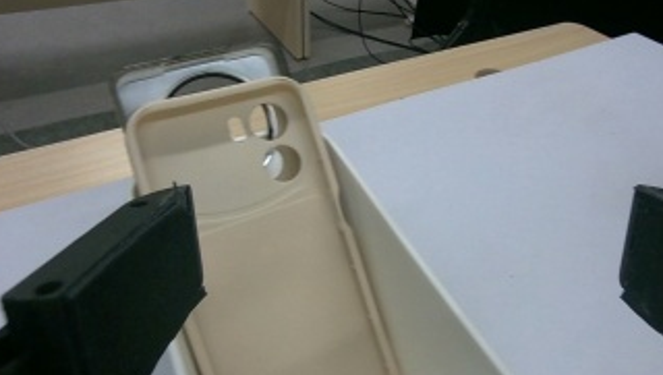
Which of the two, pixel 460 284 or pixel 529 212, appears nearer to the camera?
pixel 460 284

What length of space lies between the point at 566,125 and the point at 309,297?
324 mm

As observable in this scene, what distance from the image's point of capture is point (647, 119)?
0.421 meters

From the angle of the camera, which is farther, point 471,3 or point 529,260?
point 471,3

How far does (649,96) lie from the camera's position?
0.453 meters

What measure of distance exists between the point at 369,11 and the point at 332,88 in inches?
67.04

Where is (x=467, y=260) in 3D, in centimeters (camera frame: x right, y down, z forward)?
(9.1, 4.8, 29.5)

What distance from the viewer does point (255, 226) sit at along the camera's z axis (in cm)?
21.7

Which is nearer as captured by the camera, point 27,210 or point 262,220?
point 262,220

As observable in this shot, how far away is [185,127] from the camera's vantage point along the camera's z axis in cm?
20.7

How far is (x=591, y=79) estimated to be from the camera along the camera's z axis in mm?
474

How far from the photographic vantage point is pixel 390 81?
0.499 m

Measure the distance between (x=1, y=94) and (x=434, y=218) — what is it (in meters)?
1.799

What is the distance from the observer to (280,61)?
224 millimetres

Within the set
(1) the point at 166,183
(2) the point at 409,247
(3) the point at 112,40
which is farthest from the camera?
(3) the point at 112,40

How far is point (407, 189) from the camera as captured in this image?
342 mm

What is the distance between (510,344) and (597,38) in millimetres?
536

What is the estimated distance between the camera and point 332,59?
5.933 feet

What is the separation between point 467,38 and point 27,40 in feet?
5.692

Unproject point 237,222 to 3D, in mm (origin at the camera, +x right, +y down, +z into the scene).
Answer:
(-43, 16, 215)

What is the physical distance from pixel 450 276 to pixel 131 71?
0.695 feet

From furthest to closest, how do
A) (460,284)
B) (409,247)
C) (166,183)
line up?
(460,284)
(166,183)
(409,247)

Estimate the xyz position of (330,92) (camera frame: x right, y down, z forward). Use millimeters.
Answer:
(0, -102, 481)
